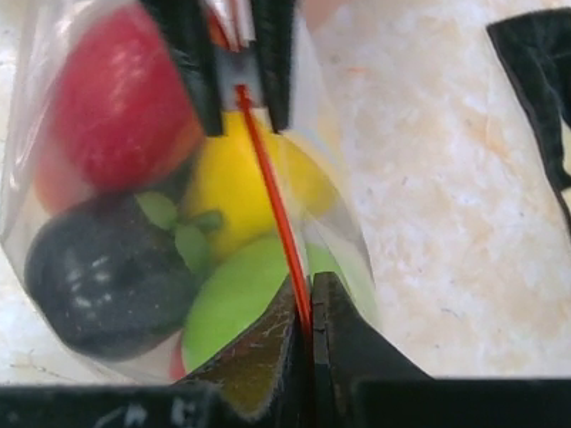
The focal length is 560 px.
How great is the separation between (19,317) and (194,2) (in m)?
0.28

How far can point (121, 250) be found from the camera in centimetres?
20.1

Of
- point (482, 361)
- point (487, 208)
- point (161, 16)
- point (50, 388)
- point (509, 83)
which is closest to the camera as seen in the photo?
point (50, 388)

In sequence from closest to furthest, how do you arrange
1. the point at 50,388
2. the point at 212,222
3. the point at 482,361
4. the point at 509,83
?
the point at 50,388
the point at 212,222
the point at 482,361
the point at 509,83

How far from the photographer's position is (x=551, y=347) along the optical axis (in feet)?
1.40

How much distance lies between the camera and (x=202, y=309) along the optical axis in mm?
202

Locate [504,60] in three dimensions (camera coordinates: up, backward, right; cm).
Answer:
(13.2, -46.2, 18.8)

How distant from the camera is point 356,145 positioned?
407mm

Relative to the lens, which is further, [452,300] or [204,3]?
[452,300]

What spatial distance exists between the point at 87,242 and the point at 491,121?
35.8cm

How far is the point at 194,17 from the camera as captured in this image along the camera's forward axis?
9.7cm

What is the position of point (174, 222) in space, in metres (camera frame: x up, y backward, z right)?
(-0.003, -0.203, -0.039)

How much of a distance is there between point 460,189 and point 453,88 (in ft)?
0.28

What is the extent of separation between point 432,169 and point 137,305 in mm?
285

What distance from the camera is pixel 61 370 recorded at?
32.4 centimetres

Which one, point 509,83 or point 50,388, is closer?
point 50,388

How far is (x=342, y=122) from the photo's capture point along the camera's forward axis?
40.8 centimetres

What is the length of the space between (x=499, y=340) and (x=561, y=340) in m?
0.06

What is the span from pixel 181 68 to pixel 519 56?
42.9 cm

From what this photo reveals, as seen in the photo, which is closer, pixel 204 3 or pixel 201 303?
pixel 204 3

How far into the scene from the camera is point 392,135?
0.42 meters

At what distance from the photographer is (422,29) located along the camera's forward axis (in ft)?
1.46

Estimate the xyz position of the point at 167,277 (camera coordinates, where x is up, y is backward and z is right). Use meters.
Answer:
(-0.023, -0.203, -0.042)
